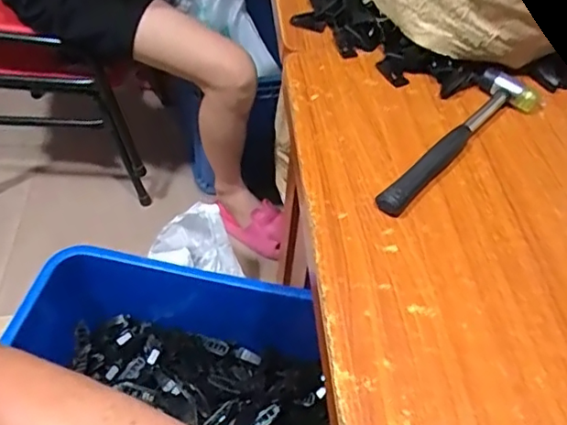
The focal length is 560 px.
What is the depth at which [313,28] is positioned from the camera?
66.6cm

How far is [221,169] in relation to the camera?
3.748 feet

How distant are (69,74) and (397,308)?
86.1 cm

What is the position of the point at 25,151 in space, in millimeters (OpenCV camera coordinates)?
(-622, -147, 1345)

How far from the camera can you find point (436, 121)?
0.560 m

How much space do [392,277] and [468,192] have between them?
12.5cm

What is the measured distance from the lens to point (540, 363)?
389 mm

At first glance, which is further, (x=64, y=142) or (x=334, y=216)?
(x=64, y=142)

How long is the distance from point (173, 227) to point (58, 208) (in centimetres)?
32.1

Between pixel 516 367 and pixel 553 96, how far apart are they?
0.343 meters

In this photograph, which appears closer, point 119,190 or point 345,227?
point 345,227

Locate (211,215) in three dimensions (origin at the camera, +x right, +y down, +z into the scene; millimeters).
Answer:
(-123, 5, 952)

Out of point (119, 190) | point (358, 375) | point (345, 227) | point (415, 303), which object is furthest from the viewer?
point (119, 190)

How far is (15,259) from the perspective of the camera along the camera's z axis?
3.787 feet

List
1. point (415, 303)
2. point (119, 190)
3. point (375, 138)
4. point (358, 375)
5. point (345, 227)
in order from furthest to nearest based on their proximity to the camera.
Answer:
point (119, 190)
point (375, 138)
point (345, 227)
point (415, 303)
point (358, 375)

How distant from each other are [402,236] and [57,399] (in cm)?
28.5

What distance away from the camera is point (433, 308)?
411mm

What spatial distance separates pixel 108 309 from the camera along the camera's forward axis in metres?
0.855

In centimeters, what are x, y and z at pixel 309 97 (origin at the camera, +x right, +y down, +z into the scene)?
(2.6, -11.8, 57.5)

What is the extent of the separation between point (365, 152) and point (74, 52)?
69.9cm

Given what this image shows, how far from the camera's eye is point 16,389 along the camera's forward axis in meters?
0.281

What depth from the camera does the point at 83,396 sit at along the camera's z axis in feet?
0.941

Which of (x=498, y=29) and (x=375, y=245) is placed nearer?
(x=375, y=245)
